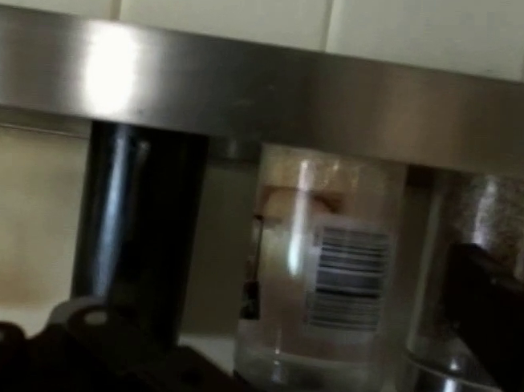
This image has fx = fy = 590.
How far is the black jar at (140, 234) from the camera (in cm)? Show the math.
Physical size ≈ 3.8 cm
Endpoints: (78, 226), (193, 241)
Apparent size = √((193 - 78)² + (241 - 226)²) = 116 px
Distance = focal length × physical size / apparent size = 590 × 3.8 / 116 = 19.3 cm
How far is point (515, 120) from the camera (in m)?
0.153
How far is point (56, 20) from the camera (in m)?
0.145
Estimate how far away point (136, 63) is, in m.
0.147
